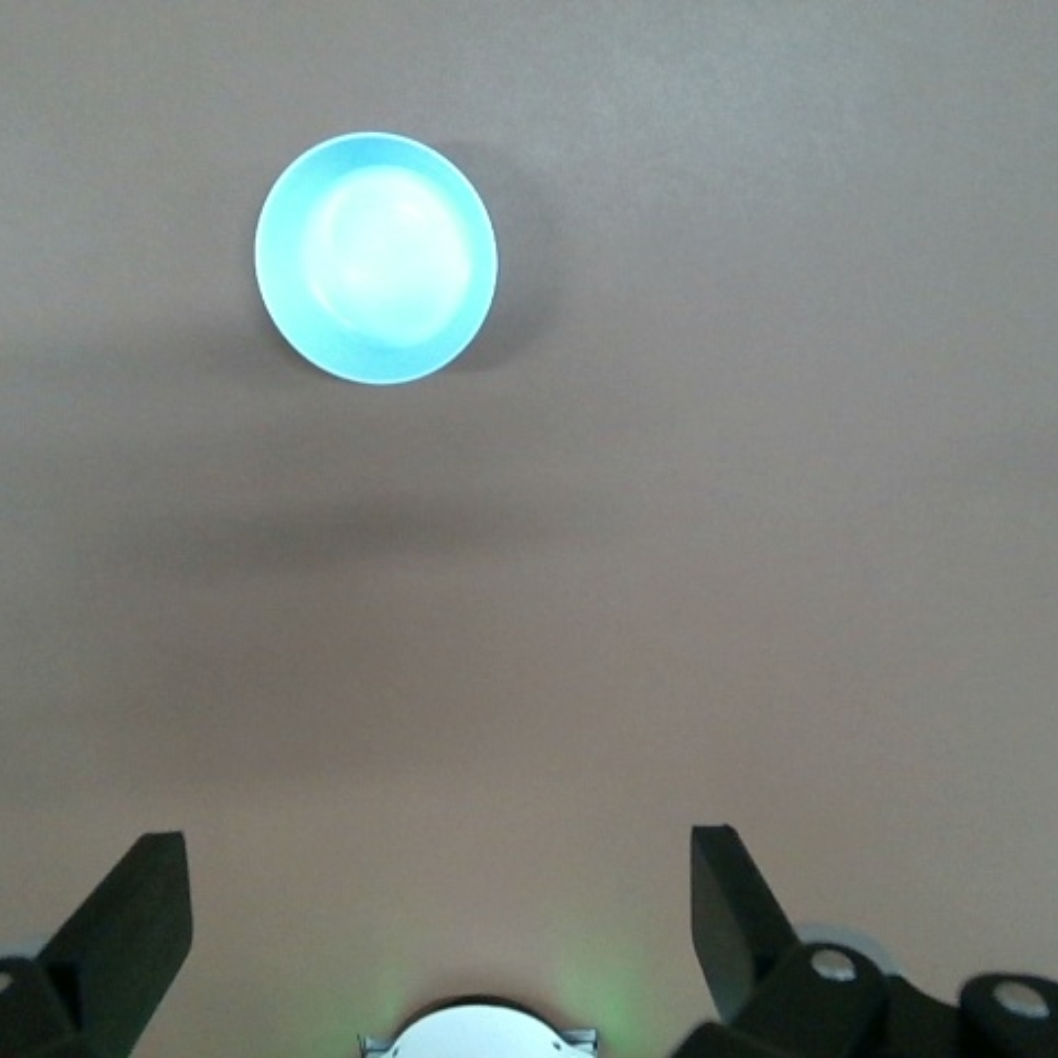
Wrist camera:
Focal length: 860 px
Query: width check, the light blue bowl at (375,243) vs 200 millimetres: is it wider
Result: No.
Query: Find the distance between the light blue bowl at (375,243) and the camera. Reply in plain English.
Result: The light blue bowl at (375,243) has a depth from the camera of 446 millimetres.
